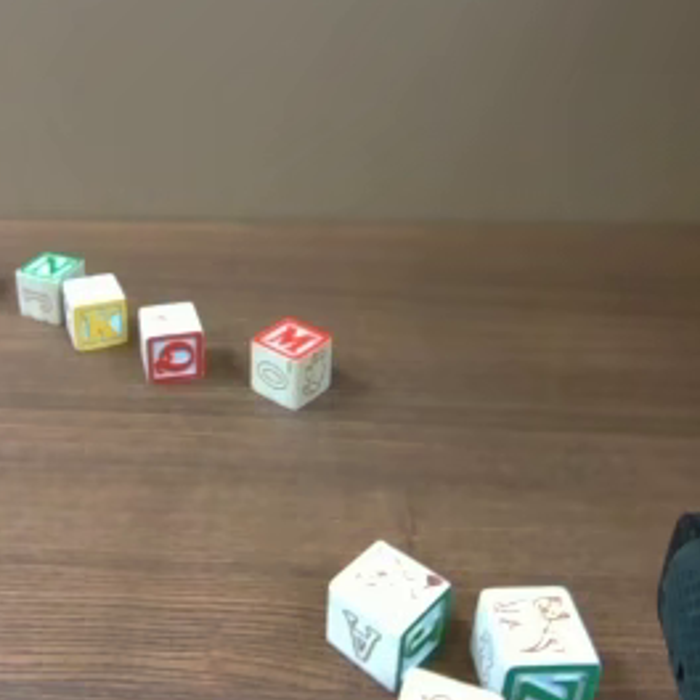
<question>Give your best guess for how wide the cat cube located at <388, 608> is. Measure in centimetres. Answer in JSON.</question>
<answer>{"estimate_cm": 4.0}</answer>
